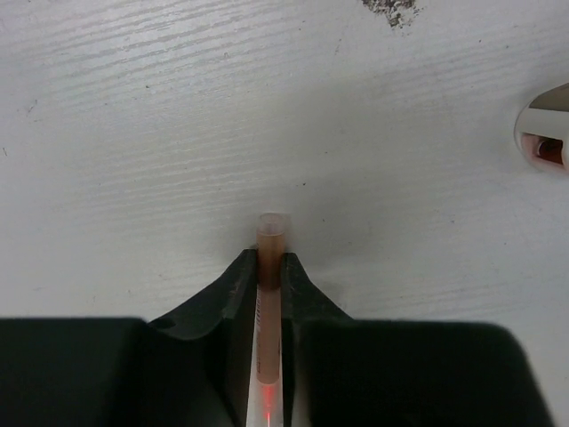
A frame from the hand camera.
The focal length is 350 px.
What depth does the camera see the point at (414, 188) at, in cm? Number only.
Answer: 14.0
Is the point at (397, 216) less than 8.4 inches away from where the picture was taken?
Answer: Yes.
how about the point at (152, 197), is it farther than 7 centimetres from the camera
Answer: Yes.
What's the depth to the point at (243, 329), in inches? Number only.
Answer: 3.7
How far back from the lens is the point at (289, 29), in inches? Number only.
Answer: 4.7
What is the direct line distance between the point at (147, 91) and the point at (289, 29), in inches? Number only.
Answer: 2.2
